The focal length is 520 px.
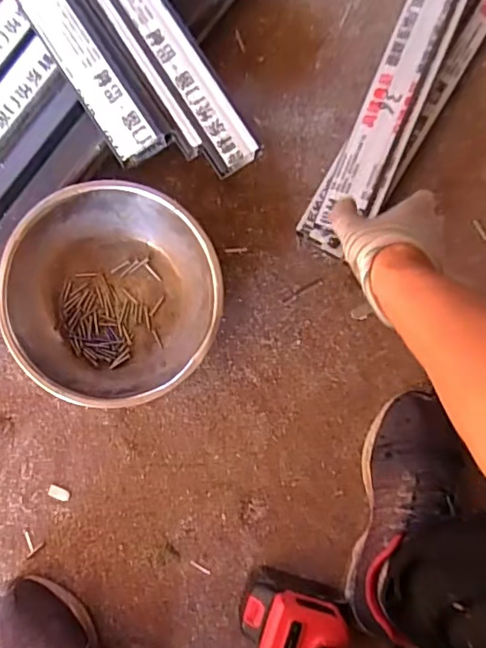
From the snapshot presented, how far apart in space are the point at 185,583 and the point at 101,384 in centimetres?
26.7

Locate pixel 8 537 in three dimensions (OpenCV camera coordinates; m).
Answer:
(-0.284, 0.259, 0.581)

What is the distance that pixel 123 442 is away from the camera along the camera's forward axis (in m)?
0.609

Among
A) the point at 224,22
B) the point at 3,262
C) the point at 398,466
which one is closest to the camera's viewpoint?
the point at 3,262

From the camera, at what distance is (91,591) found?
1.940 ft

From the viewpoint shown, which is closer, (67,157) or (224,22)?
(67,157)

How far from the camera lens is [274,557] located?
0.623m

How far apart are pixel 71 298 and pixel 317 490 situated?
0.380 m

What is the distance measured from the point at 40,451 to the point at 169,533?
18.5 centimetres

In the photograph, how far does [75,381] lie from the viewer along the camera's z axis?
560mm

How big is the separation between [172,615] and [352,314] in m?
0.428

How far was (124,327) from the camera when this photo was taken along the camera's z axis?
2.021 ft

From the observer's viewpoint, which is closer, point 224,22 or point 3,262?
point 3,262

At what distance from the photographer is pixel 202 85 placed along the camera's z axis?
559 millimetres

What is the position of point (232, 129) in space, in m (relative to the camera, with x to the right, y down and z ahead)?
(-0.013, -0.196, 0.556)

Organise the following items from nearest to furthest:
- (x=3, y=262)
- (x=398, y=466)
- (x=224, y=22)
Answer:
(x=3, y=262) < (x=398, y=466) < (x=224, y=22)

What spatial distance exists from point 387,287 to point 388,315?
0.075ft

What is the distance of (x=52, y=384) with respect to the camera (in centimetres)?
53.6

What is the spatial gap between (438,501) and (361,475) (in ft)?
0.315

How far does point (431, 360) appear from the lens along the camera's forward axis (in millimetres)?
390

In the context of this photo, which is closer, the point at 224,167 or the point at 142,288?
the point at 224,167

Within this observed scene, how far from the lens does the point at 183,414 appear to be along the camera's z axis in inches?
24.38

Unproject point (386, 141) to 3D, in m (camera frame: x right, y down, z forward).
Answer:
(0.153, -0.195, 0.609)
